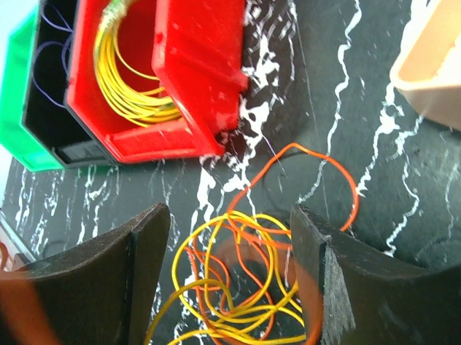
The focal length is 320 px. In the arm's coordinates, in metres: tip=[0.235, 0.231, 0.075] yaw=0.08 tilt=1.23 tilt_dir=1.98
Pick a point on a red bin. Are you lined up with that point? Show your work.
Red bin: at (200, 68)
Going straight down, the gripper lands at: (295, 218)
Error right in the image ~ -0.027 m
Error up in the image ~ 0.088 m
Image right, in the arm's axes = (cos(yaw), sin(yaw)) = (cos(0.08), sin(0.08)) = (0.997, 0.080)
Image up, in the arm's axes = (-sin(yaw), cos(yaw)) = (-0.080, 0.997)
Move = error right * image right + error up * image up = -0.027 * (0.997, 0.080) + 0.088 * (-0.080, 0.997) = (-0.034, 0.086) m
Goal = tip + move = (0.235, 0.231) + (-0.034, 0.086) = (0.201, 0.317) m
Distance to move = sqrt((-0.034)**2 + 0.086**2) = 0.092 m
Lined up (within 0.02 m)? 0.092 >= 0.02, so no
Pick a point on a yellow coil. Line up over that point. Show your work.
Yellow coil: at (117, 83)
Going straight down, the gripper lands at: (295, 218)
Error right in the image ~ -0.113 m
Error up in the image ~ 0.106 m
Image right, in the arm's axes = (cos(yaw), sin(yaw)) = (cos(0.08), sin(0.08)) = (0.997, 0.080)
Image up, in the arm's axes = (-sin(yaw), cos(yaw)) = (-0.080, 0.997)
Move = error right * image right + error up * image up = -0.113 * (0.997, 0.080) + 0.106 * (-0.080, 0.997) = (-0.121, 0.097) m
Goal = tip + move = (0.235, 0.231) + (-0.121, 0.097) = (0.114, 0.328) m
Distance to move = sqrt((-0.121)**2 + 0.097**2) = 0.155 m
Lined up already (within 0.02 m)? 0.155 >= 0.02, so no
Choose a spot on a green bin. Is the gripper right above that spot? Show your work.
Green bin: at (11, 119)
Going straight down, the gripper lands at: (295, 218)
Error right in the image ~ -0.366 m
Error up in the image ~ 0.145 m
Image right, in the arm's axes = (cos(yaw), sin(yaw)) = (cos(0.08), sin(0.08)) = (0.997, 0.080)
Image up, in the arm's axes = (-sin(yaw), cos(yaw)) = (-0.080, 0.997)
Move = error right * image right + error up * image up = -0.366 * (0.997, 0.080) + 0.145 * (-0.080, 0.997) = (-0.377, 0.115) m
Goal = tip + move = (0.235, 0.231) + (-0.377, 0.115) = (-0.142, 0.346) m
Distance to move = sqrt((-0.377)**2 + 0.115**2) = 0.394 m
Lined up (within 0.02 m)? 0.394 >= 0.02, so no
